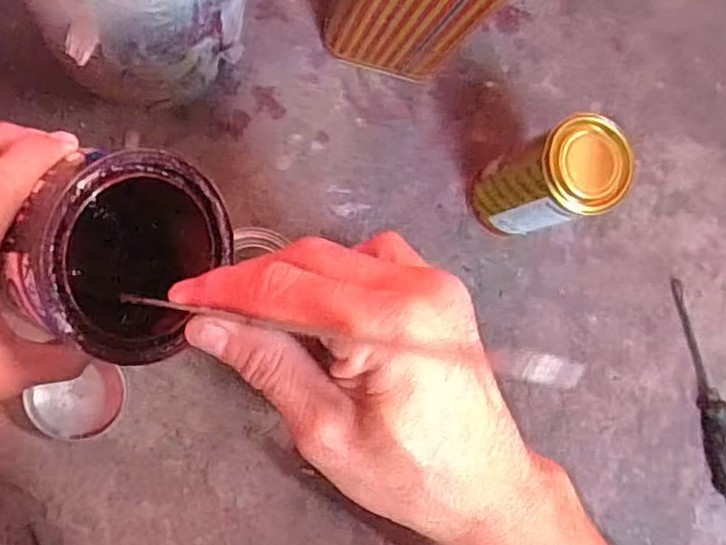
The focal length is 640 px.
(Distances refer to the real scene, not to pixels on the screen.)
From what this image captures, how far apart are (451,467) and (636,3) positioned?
0.538 meters

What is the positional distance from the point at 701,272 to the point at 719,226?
4.7 cm

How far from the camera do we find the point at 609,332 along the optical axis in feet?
2.009

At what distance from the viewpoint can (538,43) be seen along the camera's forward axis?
59.8 centimetres

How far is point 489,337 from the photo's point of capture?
1.963 feet

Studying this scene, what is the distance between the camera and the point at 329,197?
551 millimetres

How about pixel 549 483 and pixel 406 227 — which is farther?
pixel 406 227

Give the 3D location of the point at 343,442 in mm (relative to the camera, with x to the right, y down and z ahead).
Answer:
(-8, 62, 228)

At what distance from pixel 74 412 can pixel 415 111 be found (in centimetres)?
38.0

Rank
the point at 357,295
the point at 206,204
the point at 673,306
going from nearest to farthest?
1. the point at 357,295
2. the point at 206,204
3. the point at 673,306

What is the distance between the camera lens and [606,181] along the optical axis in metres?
0.474

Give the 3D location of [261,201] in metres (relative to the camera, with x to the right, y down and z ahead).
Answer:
(-0.086, -0.059, 0.535)

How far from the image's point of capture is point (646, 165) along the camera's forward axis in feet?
2.075

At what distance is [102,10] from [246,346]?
0.774ft

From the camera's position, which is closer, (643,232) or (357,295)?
(357,295)

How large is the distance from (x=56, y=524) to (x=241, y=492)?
14.6 centimetres

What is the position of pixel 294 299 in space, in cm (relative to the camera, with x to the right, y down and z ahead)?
(-2.5, 1.0, 22.5)

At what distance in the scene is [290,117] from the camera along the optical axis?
1.781 feet

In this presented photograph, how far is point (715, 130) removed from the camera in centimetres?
63.8

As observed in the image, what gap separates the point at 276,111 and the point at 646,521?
1.640ft

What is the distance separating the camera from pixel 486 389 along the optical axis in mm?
238

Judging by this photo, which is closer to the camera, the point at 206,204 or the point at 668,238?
the point at 206,204

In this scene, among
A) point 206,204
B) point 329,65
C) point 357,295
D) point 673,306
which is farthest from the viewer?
point 673,306
